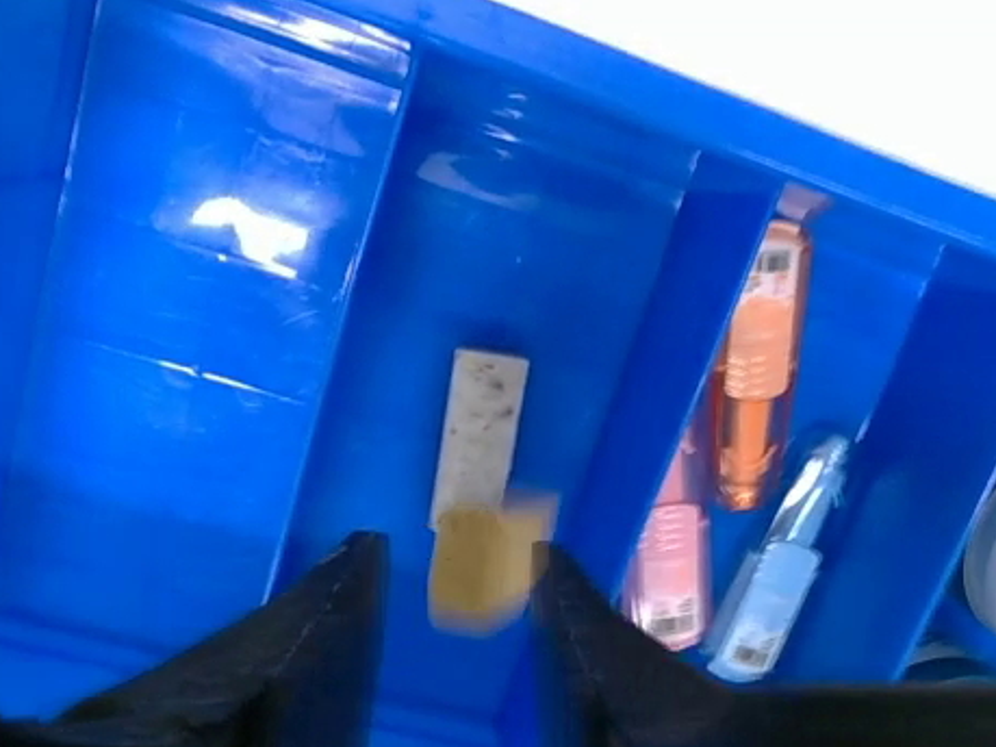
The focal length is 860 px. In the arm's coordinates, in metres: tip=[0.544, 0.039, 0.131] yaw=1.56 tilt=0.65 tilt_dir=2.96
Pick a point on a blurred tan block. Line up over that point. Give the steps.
Blurred tan block: pixel (484, 567)
Where the gripper would land: (424, 434)
Error right in the picture ≈ 0.016 m
Error up in the picture ≈ -0.039 m
Picture right, in the arm's axes = (cos(yaw), sin(yaw)) = (cos(1.56), sin(1.56)) = (0.011, 1.000)
Picture up, in the arm's axes = (-sin(yaw), cos(yaw)) = (-1.000, 0.011)
Move = error right × picture right + error up × picture up = 0.016 × (0.011, 1.000) + (-0.039) × (-1.000, 0.011) = (0.039, 0.016) m
Target = tip + move = (0.544, 0.039) + (0.039, 0.016) = (0.583, 0.055) m
Length of the move = √(0.039² + 0.016²) = 0.042 m
Lined up before moving (within 0.02 m)? 0.042 ≥ 0.02, so no
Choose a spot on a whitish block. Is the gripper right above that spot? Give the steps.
Whitish block: pixel (484, 422)
Where the gripper would land: (424, 434)
Error right in the picture ≈ 0.016 m
Error up in the picture ≈ 0.005 m
Picture right, in the arm's axes = (cos(yaw), sin(yaw)) = (cos(1.56), sin(1.56)) = (0.011, 1.000)
Picture up, in the arm's axes = (-sin(yaw), cos(yaw)) = (-1.000, 0.011)
Move = error right × picture right + error up × picture up = 0.016 × (0.011, 1.000) + 0.005 × (-1.000, 0.011) = (-0.005, 0.016) m
Target = tip + move = (0.544, 0.039) + (-0.005, 0.016) = (0.539, 0.055) m
Length of the move = √((-0.005)² + 0.016²) = 0.017 m
Lined up (within 0.02 m)? 0.017 < 0.02, so yes
